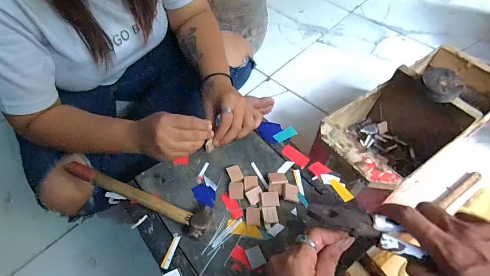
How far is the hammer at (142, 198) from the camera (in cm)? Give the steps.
Edges: (70, 162), (205, 230)
Real size parallel to the image plane: about 21.8 cm
Size in the image = sqrt((205 - 70)^2 + (230 - 162)^2) = 151 px
Focal length: about 310 px
Depth = focal length * real size / size in the image = 310 * 21.8 / 151 = 44.8 cm
